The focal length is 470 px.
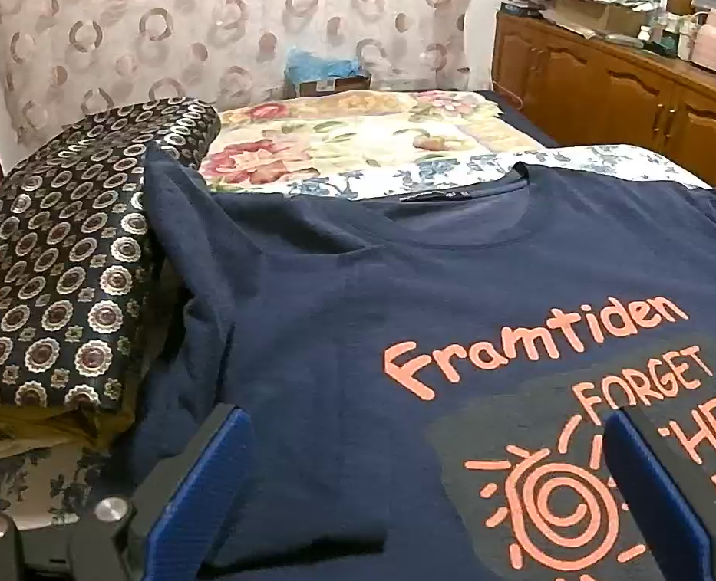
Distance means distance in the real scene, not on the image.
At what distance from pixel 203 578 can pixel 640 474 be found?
158mm

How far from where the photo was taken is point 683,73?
1.126 meters

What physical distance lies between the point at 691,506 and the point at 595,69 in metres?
1.861

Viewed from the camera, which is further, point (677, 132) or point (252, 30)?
point (252, 30)

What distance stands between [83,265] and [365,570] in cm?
17.8

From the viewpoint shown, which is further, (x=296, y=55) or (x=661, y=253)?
(x=296, y=55)

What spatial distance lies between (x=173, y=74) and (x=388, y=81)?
988mm

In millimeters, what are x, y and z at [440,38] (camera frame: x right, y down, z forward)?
(355, -1184, 1972)

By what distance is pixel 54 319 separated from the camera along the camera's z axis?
17.4cm

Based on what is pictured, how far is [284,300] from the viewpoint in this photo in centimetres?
26.6

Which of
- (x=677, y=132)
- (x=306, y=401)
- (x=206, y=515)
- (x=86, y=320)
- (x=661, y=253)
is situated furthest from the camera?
(x=677, y=132)

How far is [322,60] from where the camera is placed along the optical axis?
189.8cm

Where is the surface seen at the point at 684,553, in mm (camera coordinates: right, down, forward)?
(54, 47, 58)

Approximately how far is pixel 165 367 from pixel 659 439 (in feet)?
0.732

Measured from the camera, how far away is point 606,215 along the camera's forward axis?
34.4 cm

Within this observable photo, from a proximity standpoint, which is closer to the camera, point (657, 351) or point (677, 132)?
point (657, 351)

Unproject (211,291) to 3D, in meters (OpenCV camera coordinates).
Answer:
(-0.071, 0.001, 0.221)

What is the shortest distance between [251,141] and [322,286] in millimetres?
1039

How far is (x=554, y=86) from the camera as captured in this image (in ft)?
5.778

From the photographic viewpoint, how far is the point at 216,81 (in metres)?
1.861

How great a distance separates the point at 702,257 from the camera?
295 mm

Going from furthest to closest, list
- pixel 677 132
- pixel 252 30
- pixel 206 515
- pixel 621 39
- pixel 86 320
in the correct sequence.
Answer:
1. pixel 252 30
2. pixel 621 39
3. pixel 677 132
4. pixel 86 320
5. pixel 206 515

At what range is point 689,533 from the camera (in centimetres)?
5.8
